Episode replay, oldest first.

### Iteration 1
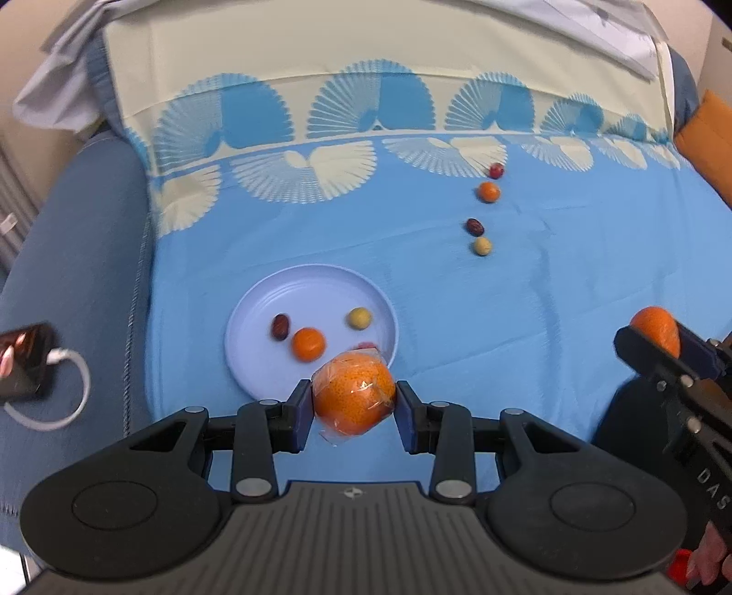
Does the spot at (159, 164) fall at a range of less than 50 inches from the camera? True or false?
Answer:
True.
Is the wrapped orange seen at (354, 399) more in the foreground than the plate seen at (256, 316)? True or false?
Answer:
True.
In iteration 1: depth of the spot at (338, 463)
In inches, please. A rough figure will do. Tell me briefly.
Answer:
Depth: 13 inches.
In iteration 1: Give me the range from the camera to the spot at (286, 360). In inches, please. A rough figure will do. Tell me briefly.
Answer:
The spot at (286, 360) sits about 15 inches away.

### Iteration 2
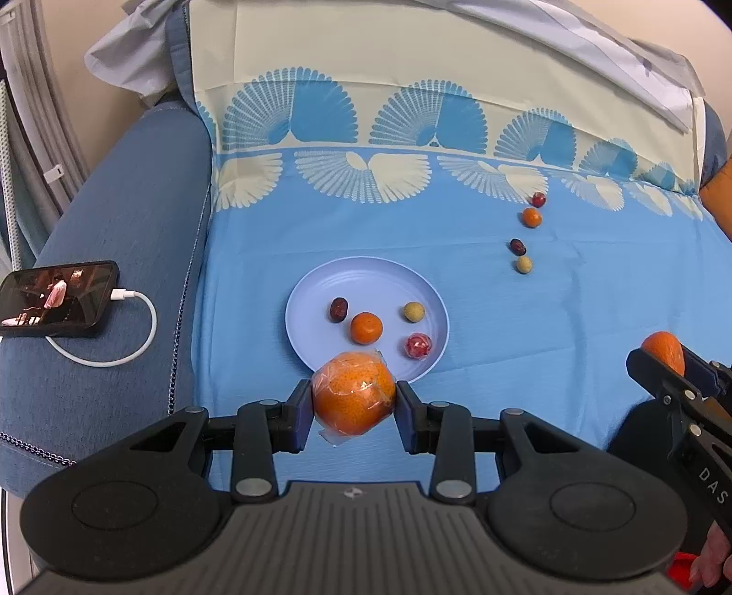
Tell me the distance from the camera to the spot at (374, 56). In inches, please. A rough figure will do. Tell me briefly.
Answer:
It's about 21 inches away.
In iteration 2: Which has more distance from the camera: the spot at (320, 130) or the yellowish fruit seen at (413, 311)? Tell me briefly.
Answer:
I think the spot at (320, 130).
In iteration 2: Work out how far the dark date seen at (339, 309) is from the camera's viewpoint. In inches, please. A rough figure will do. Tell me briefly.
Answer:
About 16 inches from the camera.
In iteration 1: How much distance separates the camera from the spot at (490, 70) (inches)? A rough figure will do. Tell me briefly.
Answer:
Around 23 inches.
